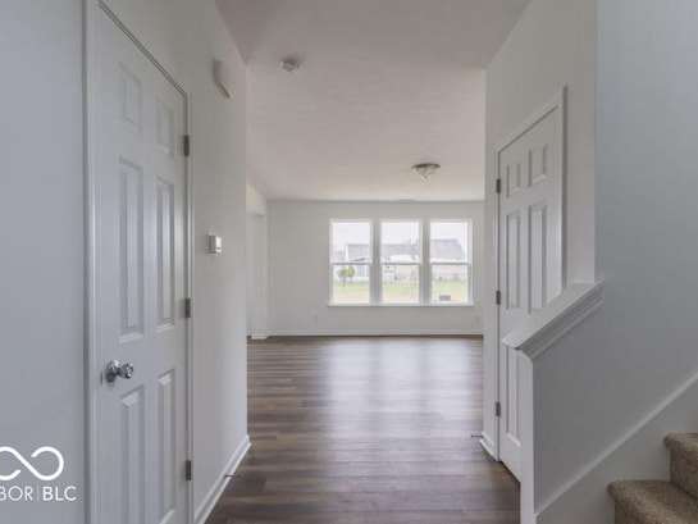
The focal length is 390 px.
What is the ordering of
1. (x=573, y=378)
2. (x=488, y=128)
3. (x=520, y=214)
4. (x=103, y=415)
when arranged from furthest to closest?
(x=488, y=128), (x=520, y=214), (x=573, y=378), (x=103, y=415)

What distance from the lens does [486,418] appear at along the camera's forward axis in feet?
9.10

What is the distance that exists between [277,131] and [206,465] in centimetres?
293

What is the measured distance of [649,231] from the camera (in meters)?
1.54

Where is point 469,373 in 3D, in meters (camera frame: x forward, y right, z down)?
(4.77, 1.48, 1.37)

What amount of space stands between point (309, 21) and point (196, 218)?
4.22 ft

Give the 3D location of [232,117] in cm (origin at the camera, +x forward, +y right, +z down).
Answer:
(247, -73, -91)

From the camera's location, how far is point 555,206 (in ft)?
6.06

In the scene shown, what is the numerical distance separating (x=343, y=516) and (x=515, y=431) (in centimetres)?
110

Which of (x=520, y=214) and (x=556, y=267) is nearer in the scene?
(x=556, y=267)

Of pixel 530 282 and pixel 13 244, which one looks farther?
pixel 530 282

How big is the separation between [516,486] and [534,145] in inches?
75.5

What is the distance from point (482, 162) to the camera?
4.81m

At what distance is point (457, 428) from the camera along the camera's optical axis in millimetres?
3081

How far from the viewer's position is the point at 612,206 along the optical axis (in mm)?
1529

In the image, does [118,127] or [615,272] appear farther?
[615,272]

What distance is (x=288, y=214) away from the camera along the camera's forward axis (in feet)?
24.6

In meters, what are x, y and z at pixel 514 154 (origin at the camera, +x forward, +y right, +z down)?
(2.34, 1.00, -0.65)

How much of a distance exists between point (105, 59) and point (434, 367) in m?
4.76

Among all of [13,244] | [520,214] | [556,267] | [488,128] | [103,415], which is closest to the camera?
[13,244]

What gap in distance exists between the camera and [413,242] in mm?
7650

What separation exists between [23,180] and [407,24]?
2.05 m

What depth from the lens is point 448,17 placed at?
7.06 feet
